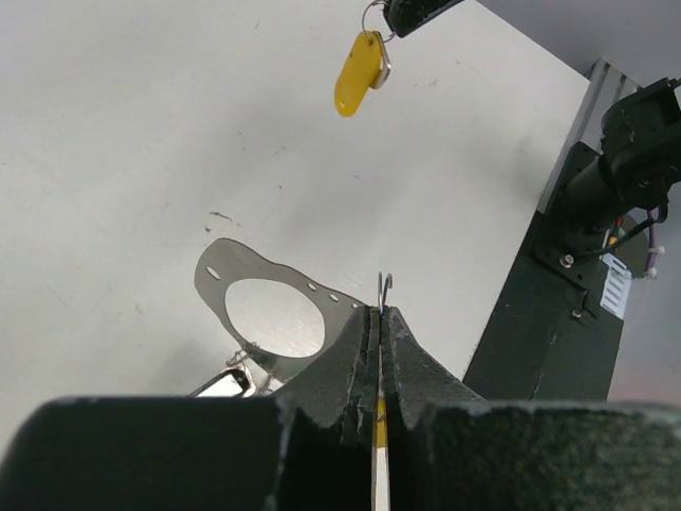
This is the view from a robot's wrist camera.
Straight-line distance, the spot at pixel (365,329) to the spot at pixel (169,319)?
A) 13.3 centimetres
B) 25.0 centimetres
B)
Estimate how far from the lens the spot at pixel (365,329) is.
A) 5.5 centimetres
B) 11.8 centimetres
C) 25.2 centimetres
D) 2.5 centimetres
B)
Which is further off, the spot at pixel (169,319) or the spot at pixel (532,245)?
A) the spot at pixel (169,319)
B) the spot at pixel (532,245)
B)
depth from camera for the spot at pixel (502,319)
A) 40.0 centimetres
B) 83.4 centimetres
A)
Could you estimate how far the spot at pixel (154,306) is from the camera?
A) 33.4 centimetres
B) 60.0 centimetres
A)
